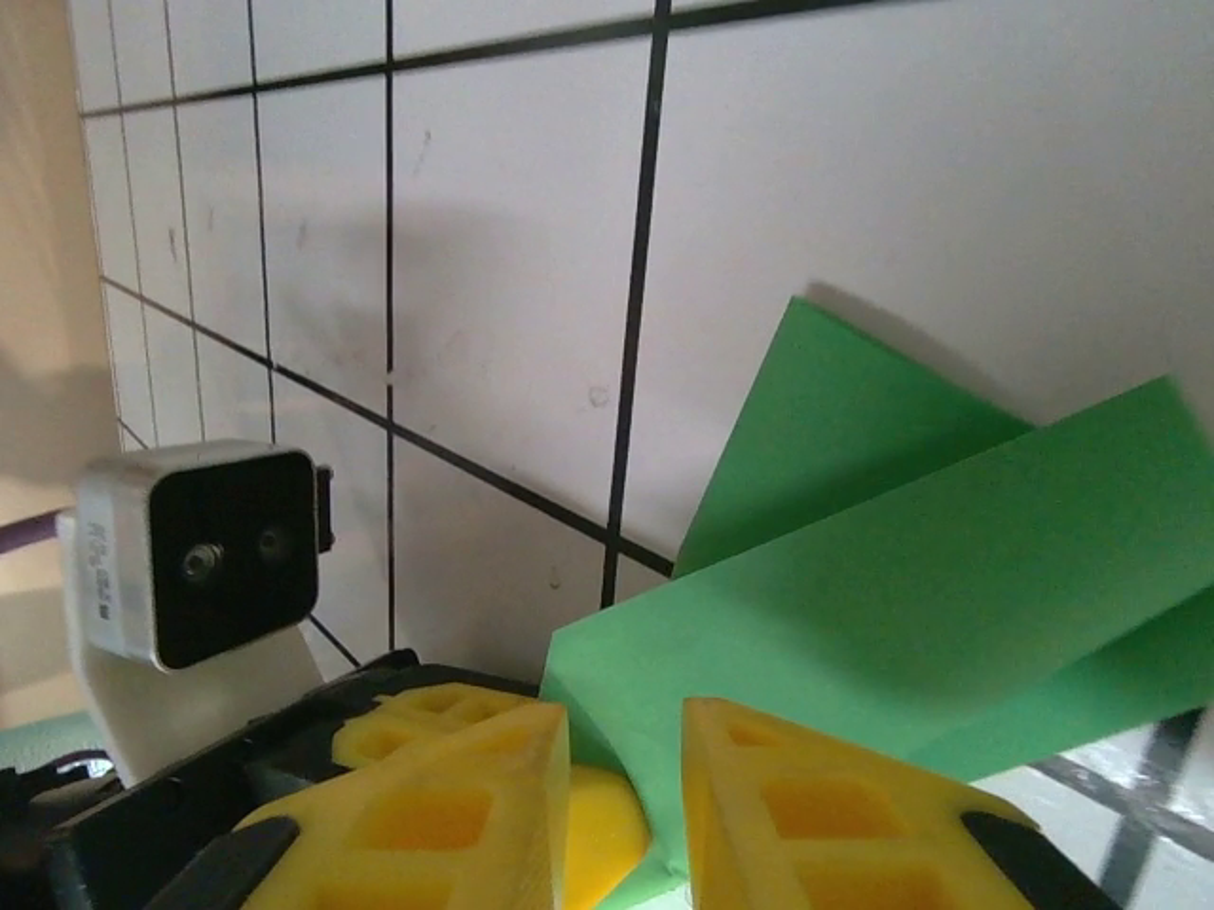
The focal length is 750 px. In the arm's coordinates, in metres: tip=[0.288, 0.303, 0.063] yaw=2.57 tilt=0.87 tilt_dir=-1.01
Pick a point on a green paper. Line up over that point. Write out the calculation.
Green paper: at (900, 615)
Going straight down, the gripper lands at: (765, 670)
Error right in the image ≈ 0.019 m
Error up in the image ≈ 0.012 m
Image right, in the arm's axes = (cos(yaw), sin(yaw)) = (cos(2.57), sin(2.57)) = (-0.841, 0.541)
Image up, in the arm's axes = (-sin(yaw), cos(yaw)) = (-0.541, -0.841)
Move = error right · image right + error up · image up = 0.019 · (-0.841, 0.541) + 0.012 · (-0.541, -0.841) = (-0.022, 0.000) m
New position = tip + move = (0.288, 0.303) + (-0.022, 0.000) = (0.266, 0.303) m
Length of the move = √((-0.022)² + 0.000²) = 0.022 m
Already lined up (within 0.02 m)? 0.022 ≥ 0.02, so no
